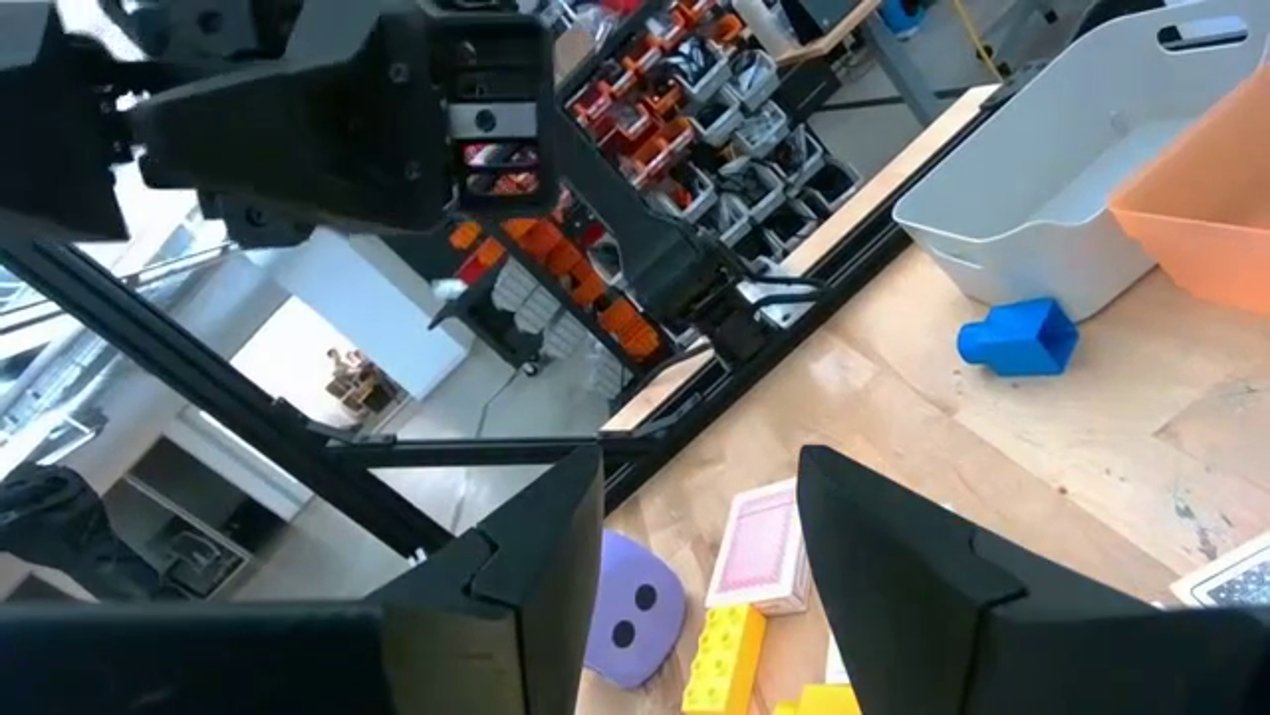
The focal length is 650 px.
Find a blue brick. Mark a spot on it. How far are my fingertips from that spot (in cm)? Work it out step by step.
Where the fingertips would meet: at (699, 471), depth: about 10.9 cm
Blue brick: at (1018, 336), depth: about 36.2 cm
Ahead = object depth - fingertip depth = 36.2 - 10.9 = 25.3 cm
Right of the fingertips: about 20.6 cm
Down from the fingertips: about -3.3 cm
Total distance = sqrt(ahead^2 + right^2 + down^2) = sqrt(25.3^2 + 20.6^2 + (-3.3)^2) = 32.8 cm
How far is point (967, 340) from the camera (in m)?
0.393
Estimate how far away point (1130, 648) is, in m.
0.043
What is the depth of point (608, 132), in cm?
209.3
